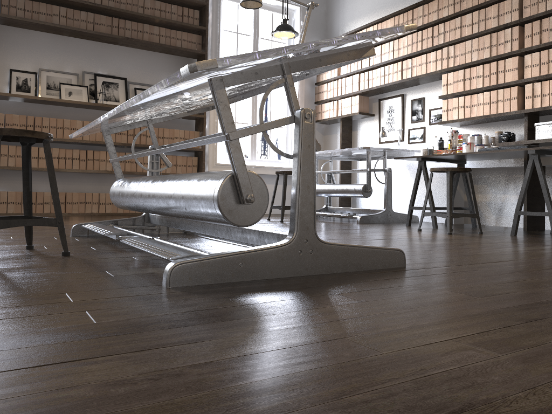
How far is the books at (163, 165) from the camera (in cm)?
587.9
